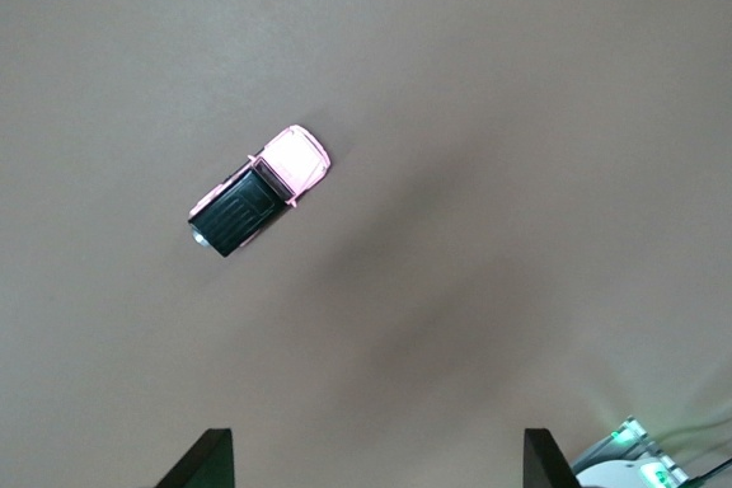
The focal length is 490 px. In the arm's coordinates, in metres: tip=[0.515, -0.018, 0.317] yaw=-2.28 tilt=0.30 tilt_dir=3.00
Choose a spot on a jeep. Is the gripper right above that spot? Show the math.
Jeep: at (261, 189)
Spot straight below the gripper: (341, 204)
Gap right in the picture ≈ -0.066 m
Gap up in the picture ≈ 0.028 m
Picture right, in the arm's axes = (cos(yaw), sin(yaw)) = (cos(-2.28), sin(-2.28)) = (-0.651, -0.759)
Picture up, in the arm's axes = (-sin(yaw), cos(yaw)) = (0.759, -0.651)
Move = gap right * picture right + gap up * picture up = -0.066 * (-0.651, -0.759) + 0.028 * (0.759, -0.651) = (0.064, 0.032) m
Target = tip + move = (0.515, -0.018) + (0.064, 0.032) = (0.579, 0.014) m
Distance to move = sqrt(0.064^2 + 0.032^2) = 0.072 m
Lined up (within 0.02 m)? 0.072 >= 0.02, so no
